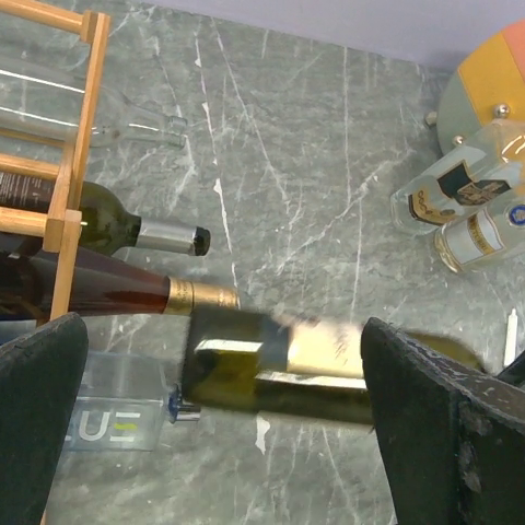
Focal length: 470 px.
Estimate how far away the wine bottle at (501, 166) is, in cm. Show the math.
Real size ≈ 8.1 cm
Edges: (481, 129), (513, 188)
Size in the image = √((513 − 481)² + (188 − 129)²) = 67 px
Distance from the camera = focal length × real size / size in the image = 470 × 8.1 / 67 = 56.8 cm
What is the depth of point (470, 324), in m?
0.682
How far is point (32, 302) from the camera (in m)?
0.314
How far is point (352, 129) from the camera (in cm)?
72.6
